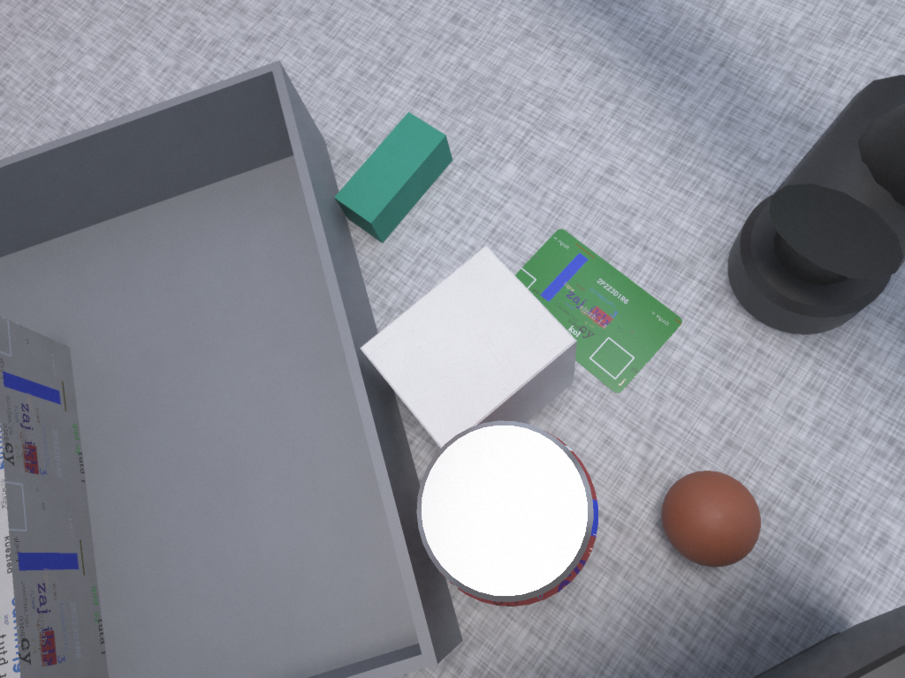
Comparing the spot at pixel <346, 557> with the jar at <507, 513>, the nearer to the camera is the jar at <507, 513>.
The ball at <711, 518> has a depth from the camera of 30 centimetres.
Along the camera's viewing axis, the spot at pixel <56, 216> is 42 centimetres out.
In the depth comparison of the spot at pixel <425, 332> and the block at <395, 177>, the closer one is the spot at pixel <425, 332>.
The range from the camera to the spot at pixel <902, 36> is 40 centimetres.
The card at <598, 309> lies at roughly 38 centimetres from the camera.
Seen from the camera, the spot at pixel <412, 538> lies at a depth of 30 centimetres.
